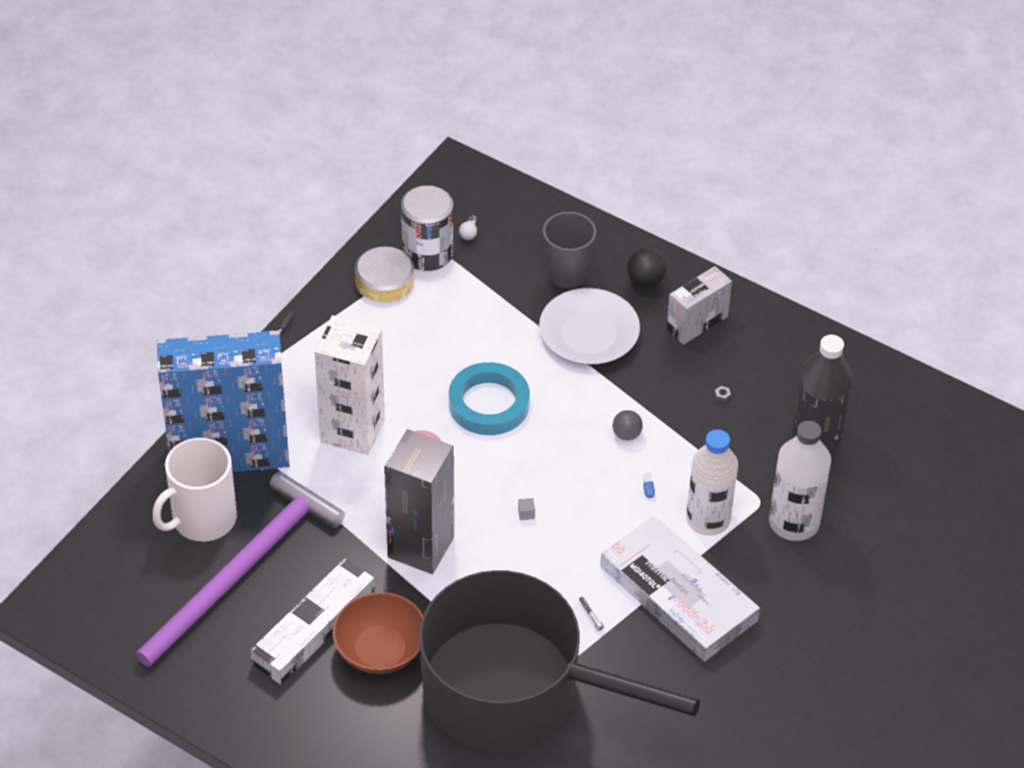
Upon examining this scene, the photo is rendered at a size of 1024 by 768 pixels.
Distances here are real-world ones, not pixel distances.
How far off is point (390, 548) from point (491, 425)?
250 millimetres

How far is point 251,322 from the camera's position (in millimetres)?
4542

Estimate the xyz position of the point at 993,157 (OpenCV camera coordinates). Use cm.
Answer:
(90.2, -42.4, 483.4)

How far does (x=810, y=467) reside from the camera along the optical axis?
3.35m

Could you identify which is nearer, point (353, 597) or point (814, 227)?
point (353, 597)

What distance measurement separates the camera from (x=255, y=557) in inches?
133.80

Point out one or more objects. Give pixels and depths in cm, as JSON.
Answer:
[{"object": "mug", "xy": [198, 490], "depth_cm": 335.3}]

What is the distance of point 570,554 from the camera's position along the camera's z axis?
3.43 metres

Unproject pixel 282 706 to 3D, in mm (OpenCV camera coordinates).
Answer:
(-291, 409, 3273)

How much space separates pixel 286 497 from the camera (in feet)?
11.40

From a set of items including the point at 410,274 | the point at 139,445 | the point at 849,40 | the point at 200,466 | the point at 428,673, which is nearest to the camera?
the point at 428,673

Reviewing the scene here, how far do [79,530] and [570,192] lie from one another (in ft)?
5.18

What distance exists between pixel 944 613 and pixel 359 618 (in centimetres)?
76.5

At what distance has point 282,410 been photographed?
3.42m

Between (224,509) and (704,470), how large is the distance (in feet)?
2.08

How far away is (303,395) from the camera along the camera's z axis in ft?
11.82

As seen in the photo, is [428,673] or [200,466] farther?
[200,466]

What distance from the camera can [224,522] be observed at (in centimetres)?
342.7
